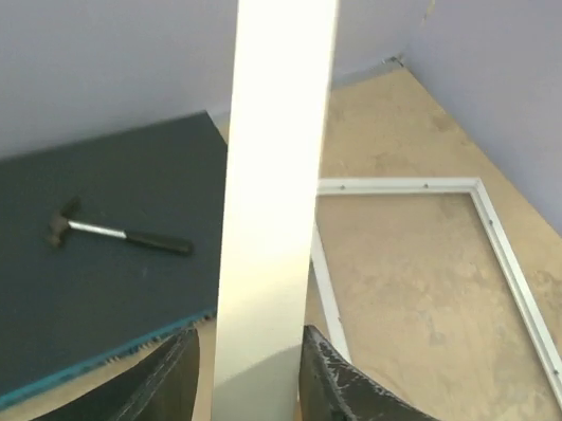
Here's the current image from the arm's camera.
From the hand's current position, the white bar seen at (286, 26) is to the right.
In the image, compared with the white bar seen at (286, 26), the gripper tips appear lower.
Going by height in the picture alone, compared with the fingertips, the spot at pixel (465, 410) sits lower.
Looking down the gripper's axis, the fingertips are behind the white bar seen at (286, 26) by 4.4 cm.
